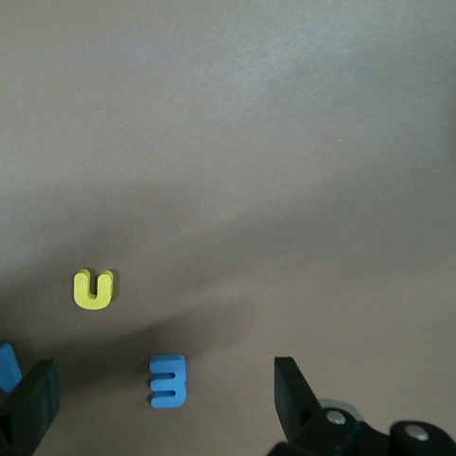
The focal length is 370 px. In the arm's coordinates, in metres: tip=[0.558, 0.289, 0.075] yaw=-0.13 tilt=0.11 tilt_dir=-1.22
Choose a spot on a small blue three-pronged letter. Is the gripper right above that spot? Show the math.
Small blue three-pronged letter: at (168, 380)
Spot straight below the gripper: (167, 295)
Offset right in the image ≈ 0.000 m
Offset up in the image ≈ -0.060 m
Image right, in the arm's axes = (cos(yaw), sin(yaw)) = (cos(-0.13), sin(-0.13)) = (0.992, -0.130)
Image up, in the arm's axes = (-sin(yaw), cos(yaw)) = (0.130, 0.992)
Move = offset right × image right + offset up × image up = 0.000 × (0.992, -0.130) + (-0.060) × (0.130, 0.992) = (-0.008, -0.060) m
New position = tip + move = (0.558, 0.289) + (-0.008, -0.060) = (0.550, 0.229) m
Length of the move = √((-0.008)² + (-0.060)²) = 0.061 m
Lined up (within 0.02 m)? 0.061 ≥ 0.02, so no
